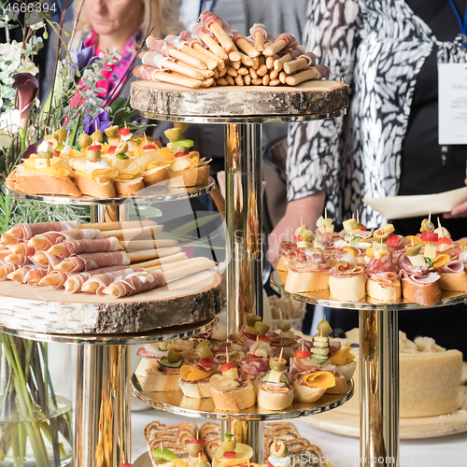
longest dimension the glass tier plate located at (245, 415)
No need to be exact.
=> around 0.3 m
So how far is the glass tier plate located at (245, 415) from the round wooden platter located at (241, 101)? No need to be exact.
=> About 0.5 m apart.
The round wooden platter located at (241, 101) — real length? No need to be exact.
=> I'd guess 0.3 m.
